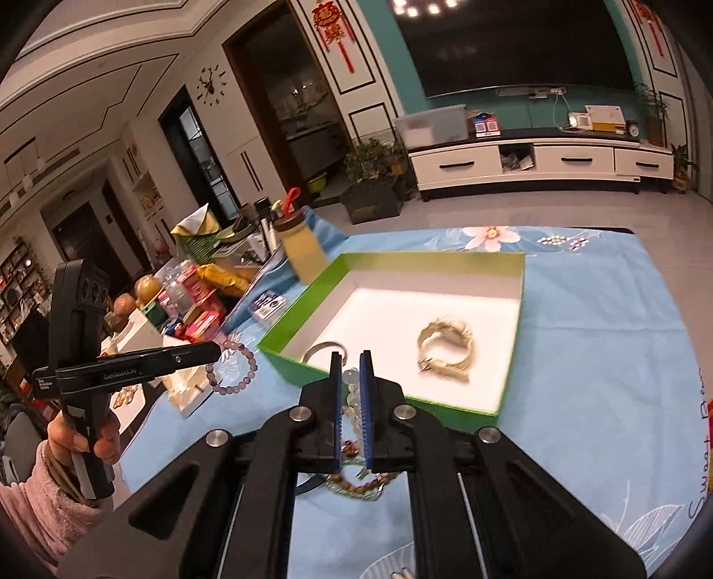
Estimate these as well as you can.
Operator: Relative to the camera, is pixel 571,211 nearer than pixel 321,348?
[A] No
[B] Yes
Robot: A
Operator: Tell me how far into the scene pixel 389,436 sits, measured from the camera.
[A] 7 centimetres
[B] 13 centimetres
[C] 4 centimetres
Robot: A
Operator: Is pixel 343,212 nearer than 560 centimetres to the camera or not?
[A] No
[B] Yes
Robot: B
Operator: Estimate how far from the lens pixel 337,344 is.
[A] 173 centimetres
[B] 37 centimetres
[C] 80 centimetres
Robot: B
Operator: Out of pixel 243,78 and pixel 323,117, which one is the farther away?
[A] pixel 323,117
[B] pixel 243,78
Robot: A
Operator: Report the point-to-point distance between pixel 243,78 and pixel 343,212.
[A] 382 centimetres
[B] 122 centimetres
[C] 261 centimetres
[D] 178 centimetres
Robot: D
